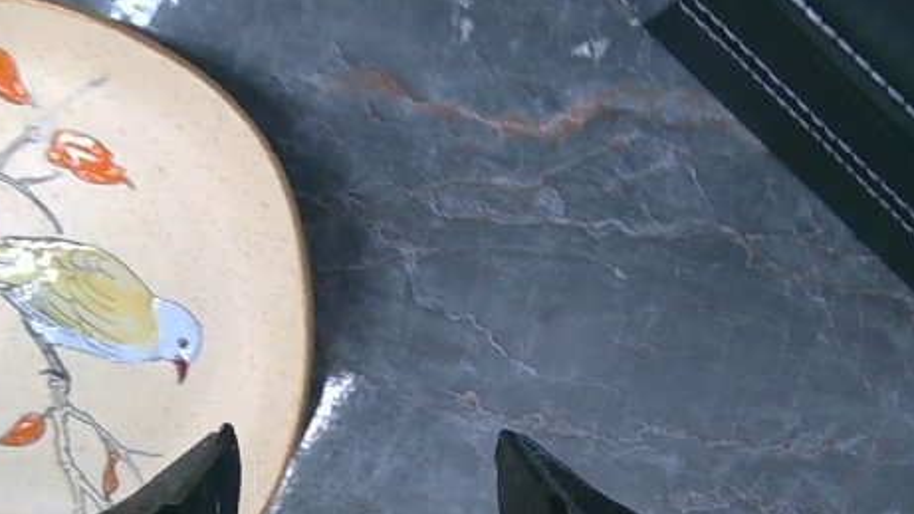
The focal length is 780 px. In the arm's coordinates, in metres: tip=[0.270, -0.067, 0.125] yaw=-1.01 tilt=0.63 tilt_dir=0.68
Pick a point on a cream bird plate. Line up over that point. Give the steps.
Cream bird plate: pixel (4, 264)
Where the gripper would land: (399, 325)
Offset right in the picture: about -0.131 m
Offset up in the picture: about 0.021 m
Picture right, in the arm's axes = (cos(yaw), sin(yaw)) = (cos(-1.01), sin(-1.01)) = (0.532, -0.847)
Picture up, in the arm's axes = (-sin(yaw), cos(yaw)) = (0.847, 0.532)
Move = offset right * picture right + offset up * picture up = -0.131 * (0.532, -0.847) + 0.021 * (0.847, 0.532) = (-0.052, 0.122) m
New position = tip + move = (0.270, -0.067) + (-0.052, 0.122) = (0.218, 0.055) m
Distance to move = sqrt((-0.052)^2 + 0.122^2) = 0.133 m
Already lined up (within 0.02 m)? 0.133 >= 0.02, so no
